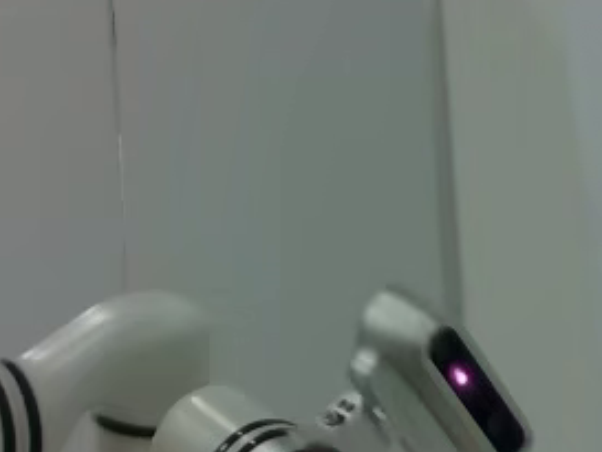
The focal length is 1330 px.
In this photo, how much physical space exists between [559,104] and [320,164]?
373 mm

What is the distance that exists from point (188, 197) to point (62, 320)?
0.175m

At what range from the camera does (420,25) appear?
1.407 m

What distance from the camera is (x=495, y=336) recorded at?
120.6 cm

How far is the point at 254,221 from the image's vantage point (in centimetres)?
136.9

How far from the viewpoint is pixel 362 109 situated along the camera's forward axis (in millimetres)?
1391

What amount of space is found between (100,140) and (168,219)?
0.105 m

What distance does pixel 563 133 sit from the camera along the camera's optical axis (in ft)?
3.441

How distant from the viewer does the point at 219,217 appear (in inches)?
53.93

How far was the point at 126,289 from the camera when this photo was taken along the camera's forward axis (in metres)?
1.361

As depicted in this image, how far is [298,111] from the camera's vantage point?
1390 mm

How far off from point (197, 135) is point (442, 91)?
253 mm

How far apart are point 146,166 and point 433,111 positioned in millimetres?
298

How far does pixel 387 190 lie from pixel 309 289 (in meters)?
0.130

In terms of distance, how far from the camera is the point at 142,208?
137.1cm

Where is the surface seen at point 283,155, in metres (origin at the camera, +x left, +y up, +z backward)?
(0.018, 0.072, -1.382)

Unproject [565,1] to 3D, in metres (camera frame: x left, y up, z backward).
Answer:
(-0.207, 0.176, -1.046)

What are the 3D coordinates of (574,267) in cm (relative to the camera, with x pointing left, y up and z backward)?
(-21.4, -3.2, -103.2)
